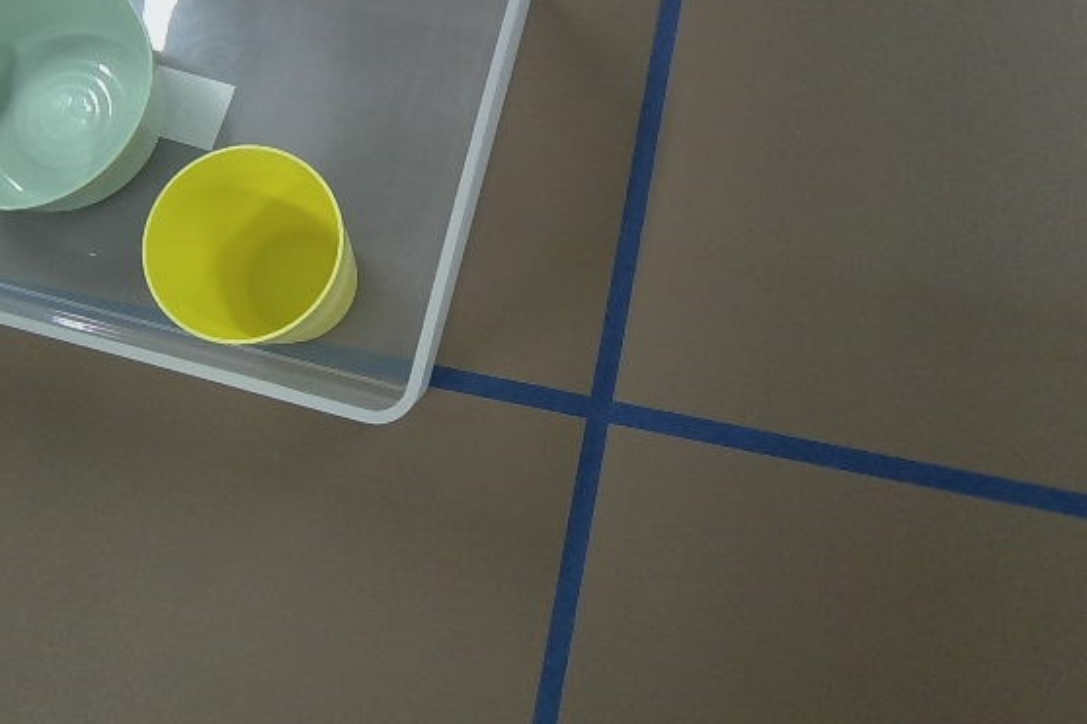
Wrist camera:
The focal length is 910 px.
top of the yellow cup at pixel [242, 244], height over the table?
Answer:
83 mm
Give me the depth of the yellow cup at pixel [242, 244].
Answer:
415 mm
